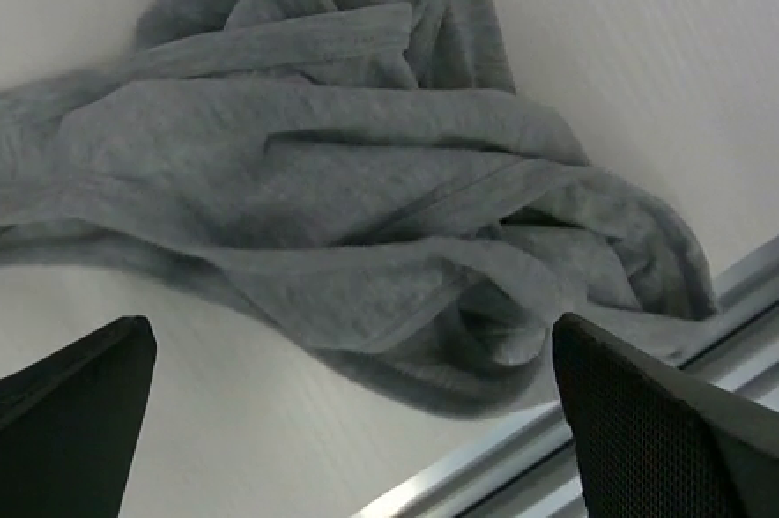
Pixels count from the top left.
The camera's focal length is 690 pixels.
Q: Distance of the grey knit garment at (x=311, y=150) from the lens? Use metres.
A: 0.211 metres
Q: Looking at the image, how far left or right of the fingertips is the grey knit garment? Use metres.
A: left by 0.011 metres
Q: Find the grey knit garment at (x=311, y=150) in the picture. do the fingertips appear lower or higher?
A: lower
